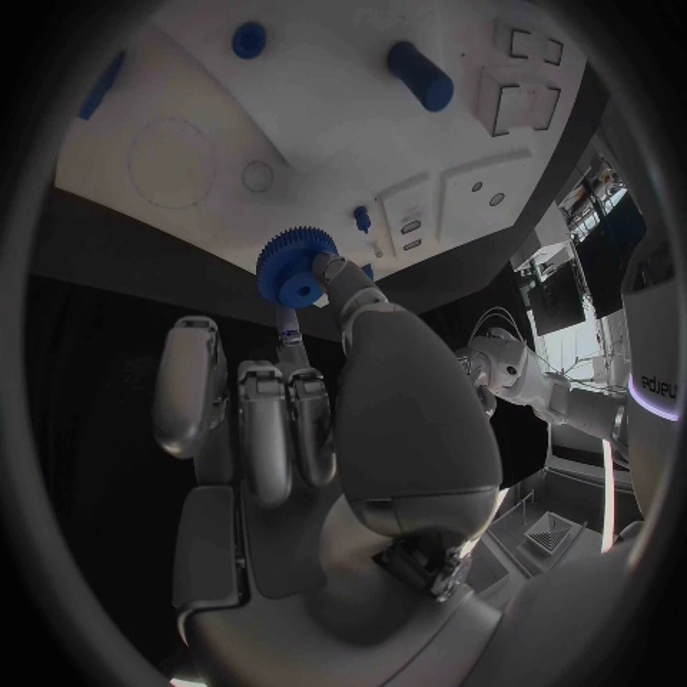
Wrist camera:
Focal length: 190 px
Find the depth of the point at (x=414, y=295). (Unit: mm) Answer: 458 mm
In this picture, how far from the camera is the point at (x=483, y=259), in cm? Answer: 34.2 cm
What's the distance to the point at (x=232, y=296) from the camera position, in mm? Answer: 250 mm
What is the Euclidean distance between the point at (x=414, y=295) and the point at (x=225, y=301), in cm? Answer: 41.5 cm
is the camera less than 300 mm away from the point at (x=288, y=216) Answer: yes
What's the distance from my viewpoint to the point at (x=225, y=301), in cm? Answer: 25.3 cm
